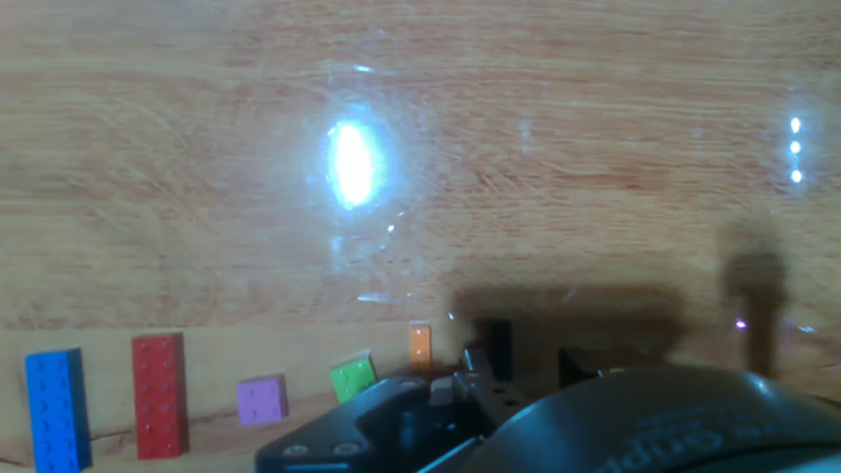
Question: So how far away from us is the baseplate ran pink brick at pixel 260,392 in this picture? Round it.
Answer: Roughly 23 cm.

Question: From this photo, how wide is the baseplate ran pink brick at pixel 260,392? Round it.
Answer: It's about 2 cm across.

